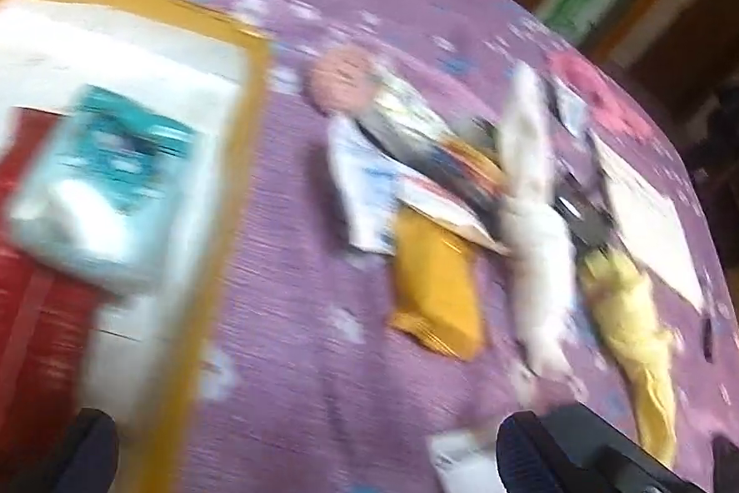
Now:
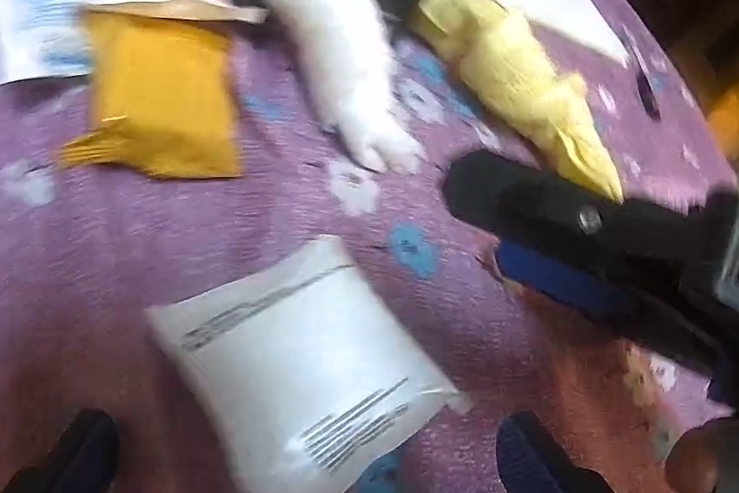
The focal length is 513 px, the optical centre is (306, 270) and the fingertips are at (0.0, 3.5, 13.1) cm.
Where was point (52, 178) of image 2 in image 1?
[363, 327]
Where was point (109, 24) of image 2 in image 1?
[418, 223]
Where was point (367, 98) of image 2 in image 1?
[550, 329]
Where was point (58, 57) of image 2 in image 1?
[384, 237]
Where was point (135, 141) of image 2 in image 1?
[434, 327]
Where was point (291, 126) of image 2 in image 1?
[499, 331]
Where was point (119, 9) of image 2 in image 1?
[431, 218]
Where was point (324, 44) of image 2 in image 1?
[536, 284]
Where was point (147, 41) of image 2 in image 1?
[438, 246]
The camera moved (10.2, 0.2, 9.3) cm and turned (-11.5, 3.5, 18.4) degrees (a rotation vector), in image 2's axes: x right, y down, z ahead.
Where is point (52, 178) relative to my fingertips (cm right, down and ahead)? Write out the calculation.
Same point in image 1: (363, 327)
Lens distortion: too large to triangulate
Estimated depth ~ 16.6 cm
Right of the camera ~ -9.1 cm
Down from the camera ~ -3.3 cm
From the fingertips = (right, down, depth) - fingertips = (-9.1, -3.3, 16.6) - (0.0, 3.5, 13.1) = (-9.1, -6.8, 3.5) cm
Would closing now pinch that exact spot? no
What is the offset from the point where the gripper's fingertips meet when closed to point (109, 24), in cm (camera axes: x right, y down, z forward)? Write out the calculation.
Same point in image 1: (418, 223)
Lens distortion: too large to triangulate
Estimated depth ~ 17.1 cm
Right of the camera ~ -7.6 cm
Down from the camera ~ -9.5 cm
From the fingertips = (right, down, depth) - fingertips = (-7.6, -9.5, 17.1) - (0.0, 3.5, 13.1) = (-7.6, -13.0, 4.0) cm
Would closing now pinch that exact spot? no
